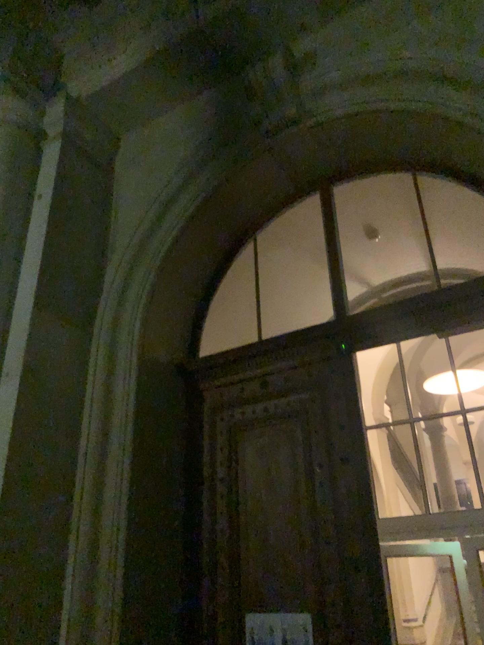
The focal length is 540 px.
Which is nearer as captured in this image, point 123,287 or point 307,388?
point 307,388

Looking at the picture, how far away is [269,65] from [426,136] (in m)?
1.19

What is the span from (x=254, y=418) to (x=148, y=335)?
93 cm

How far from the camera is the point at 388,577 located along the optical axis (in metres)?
2.79

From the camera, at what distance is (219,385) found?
3.84 metres

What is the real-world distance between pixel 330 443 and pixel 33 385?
1.85 metres

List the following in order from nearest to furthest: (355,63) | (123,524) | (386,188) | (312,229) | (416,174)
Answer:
(123,524) < (355,63) < (416,174) < (386,188) < (312,229)

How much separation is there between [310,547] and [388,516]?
503 mm

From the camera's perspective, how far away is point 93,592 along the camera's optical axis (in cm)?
296

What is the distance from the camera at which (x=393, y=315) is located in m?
3.25

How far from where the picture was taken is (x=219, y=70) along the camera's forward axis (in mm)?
3965

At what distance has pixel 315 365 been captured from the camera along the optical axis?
11.5 feet

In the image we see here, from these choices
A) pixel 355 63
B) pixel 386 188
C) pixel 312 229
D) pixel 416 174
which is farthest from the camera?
pixel 312 229

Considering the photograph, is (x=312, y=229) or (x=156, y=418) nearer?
(x=156, y=418)

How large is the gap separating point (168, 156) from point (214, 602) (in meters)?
3.13

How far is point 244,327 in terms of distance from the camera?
15.9ft

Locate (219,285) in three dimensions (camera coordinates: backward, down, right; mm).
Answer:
(-4652, -268, -186)

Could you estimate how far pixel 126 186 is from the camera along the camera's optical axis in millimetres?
4305

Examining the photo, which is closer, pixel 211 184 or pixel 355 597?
pixel 355 597

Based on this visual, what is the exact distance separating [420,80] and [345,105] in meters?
0.49

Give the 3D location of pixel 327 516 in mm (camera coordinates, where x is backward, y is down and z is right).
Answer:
(-3100, 1151, 498)

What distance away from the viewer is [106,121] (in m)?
4.34

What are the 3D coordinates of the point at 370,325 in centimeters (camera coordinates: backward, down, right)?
(-329, 6, 79)
